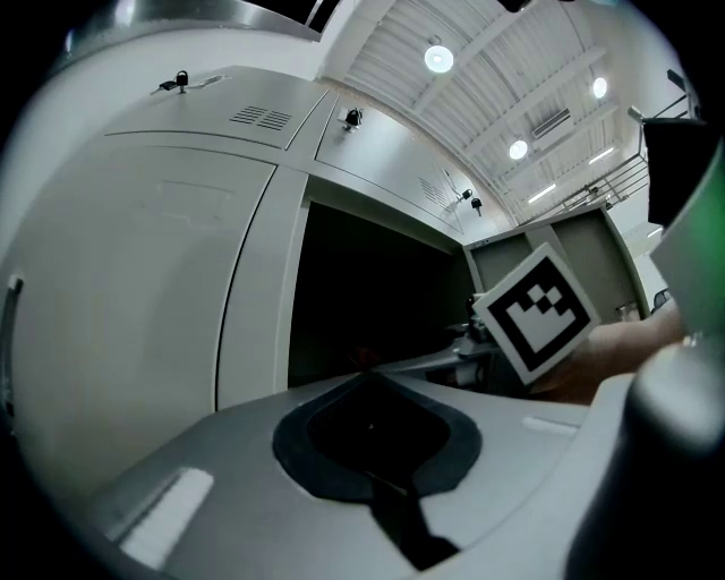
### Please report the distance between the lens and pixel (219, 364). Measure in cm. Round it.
6 centimetres

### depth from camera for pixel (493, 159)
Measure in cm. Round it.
337 centimetres

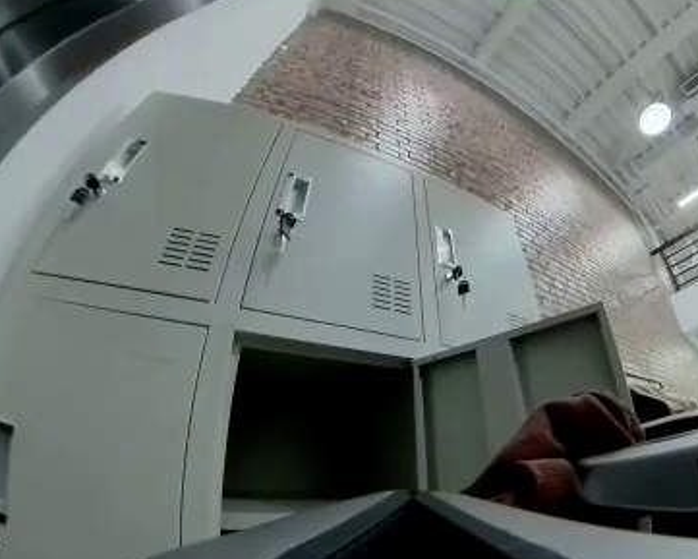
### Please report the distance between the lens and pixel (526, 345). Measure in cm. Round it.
29 centimetres

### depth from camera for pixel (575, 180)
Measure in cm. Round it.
280 centimetres

